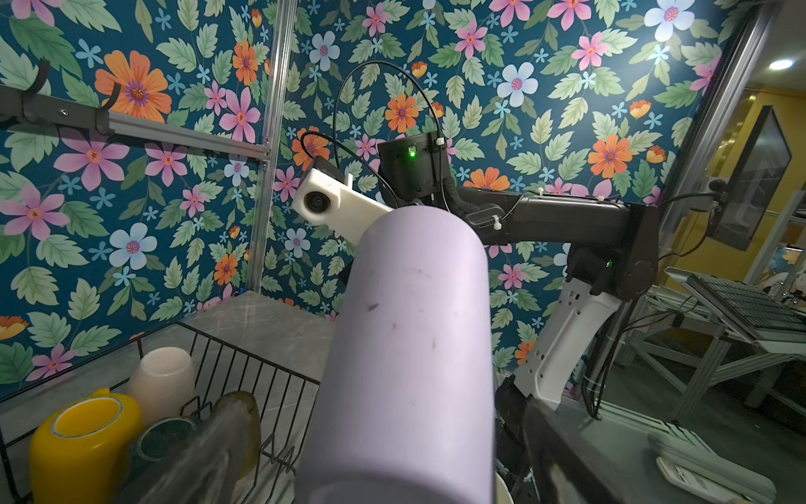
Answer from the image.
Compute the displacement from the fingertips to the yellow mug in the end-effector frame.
left by 288 mm, down by 188 mm, forward by 100 mm
